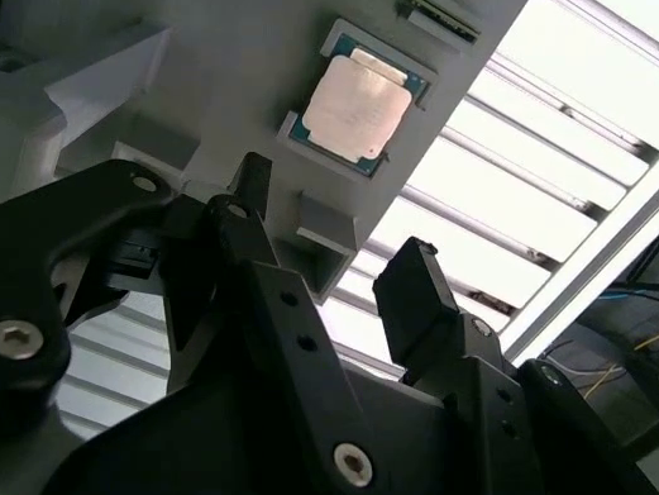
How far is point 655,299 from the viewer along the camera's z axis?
4.388 ft

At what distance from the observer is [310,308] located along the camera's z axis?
0.287ft

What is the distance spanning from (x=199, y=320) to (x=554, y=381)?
78 mm

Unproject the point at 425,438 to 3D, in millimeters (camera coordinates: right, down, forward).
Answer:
(15, 31, 82)

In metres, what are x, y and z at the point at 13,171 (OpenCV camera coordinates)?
(-0.080, -0.019, 0.121)

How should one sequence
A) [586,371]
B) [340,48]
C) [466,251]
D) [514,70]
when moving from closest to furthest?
[340,48] < [514,70] < [466,251] < [586,371]

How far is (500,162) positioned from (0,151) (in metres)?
0.238

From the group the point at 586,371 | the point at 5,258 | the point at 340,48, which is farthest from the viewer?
the point at 586,371

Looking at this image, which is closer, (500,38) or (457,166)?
(500,38)

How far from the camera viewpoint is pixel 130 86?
0.214m

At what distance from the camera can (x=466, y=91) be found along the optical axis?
252 millimetres

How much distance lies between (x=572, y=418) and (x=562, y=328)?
256 mm

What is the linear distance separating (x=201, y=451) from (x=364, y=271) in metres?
0.252

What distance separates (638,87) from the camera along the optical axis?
0.261 meters

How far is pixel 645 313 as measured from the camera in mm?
1371

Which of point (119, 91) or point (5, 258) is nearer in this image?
point (5, 258)

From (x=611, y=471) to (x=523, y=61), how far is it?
0.214 metres

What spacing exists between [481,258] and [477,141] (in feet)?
0.247

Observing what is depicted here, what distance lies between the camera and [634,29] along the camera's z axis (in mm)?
247

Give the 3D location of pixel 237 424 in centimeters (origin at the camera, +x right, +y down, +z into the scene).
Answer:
(-1.3, 2.5, 6.9)

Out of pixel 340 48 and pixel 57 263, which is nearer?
pixel 57 263

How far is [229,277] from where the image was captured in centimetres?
9.4

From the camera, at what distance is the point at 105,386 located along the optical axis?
0.356 metres
